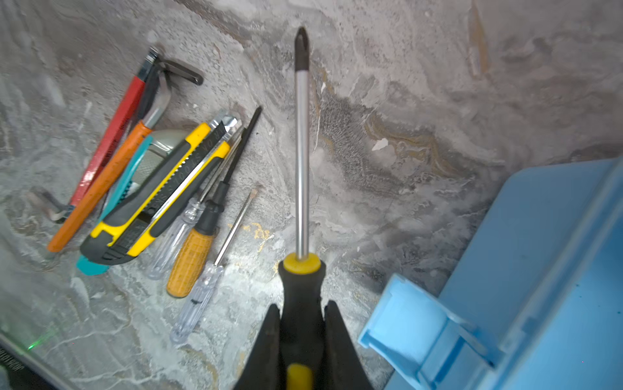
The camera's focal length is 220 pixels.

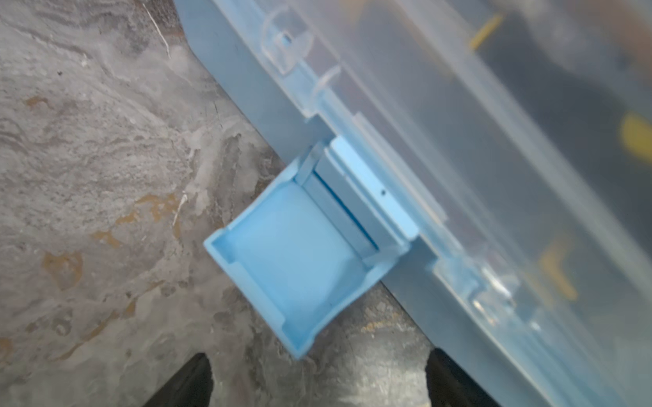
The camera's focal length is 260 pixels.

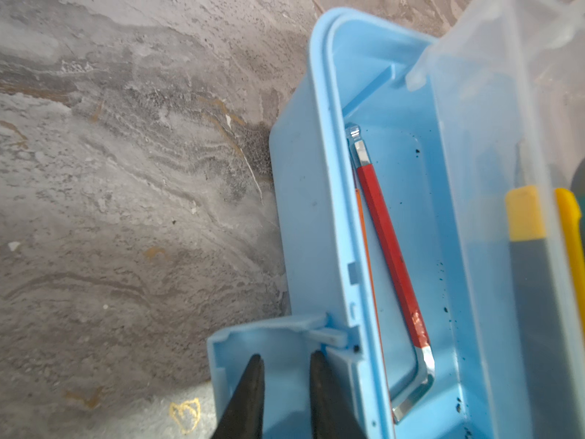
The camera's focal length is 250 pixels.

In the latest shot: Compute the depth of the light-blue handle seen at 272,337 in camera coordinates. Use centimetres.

10.2 centimetres

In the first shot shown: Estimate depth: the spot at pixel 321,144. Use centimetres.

17.7 centimetres

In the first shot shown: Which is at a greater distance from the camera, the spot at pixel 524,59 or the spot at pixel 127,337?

The spot at pixel 127,337

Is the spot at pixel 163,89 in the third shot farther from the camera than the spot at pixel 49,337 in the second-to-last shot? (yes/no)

Yes

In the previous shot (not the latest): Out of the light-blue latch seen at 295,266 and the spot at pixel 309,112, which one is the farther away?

The light-blue latch seen at 295,266

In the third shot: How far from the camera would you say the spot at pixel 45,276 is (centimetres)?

10.3 centimetres

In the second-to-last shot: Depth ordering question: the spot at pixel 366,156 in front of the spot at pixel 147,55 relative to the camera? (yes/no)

Yes

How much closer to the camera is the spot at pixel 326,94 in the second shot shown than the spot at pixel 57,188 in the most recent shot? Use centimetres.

3.7 centimetres

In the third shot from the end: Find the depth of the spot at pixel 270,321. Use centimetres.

8.0 centimetres

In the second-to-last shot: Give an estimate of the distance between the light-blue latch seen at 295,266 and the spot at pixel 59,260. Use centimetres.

10.6 centimetres

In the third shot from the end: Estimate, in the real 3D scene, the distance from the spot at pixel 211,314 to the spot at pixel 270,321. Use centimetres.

14.8 centimetres

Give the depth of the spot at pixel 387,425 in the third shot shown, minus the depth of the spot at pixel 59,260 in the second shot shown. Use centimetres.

-3.3 centimetres

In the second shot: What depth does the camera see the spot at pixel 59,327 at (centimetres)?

10.3 centimetres

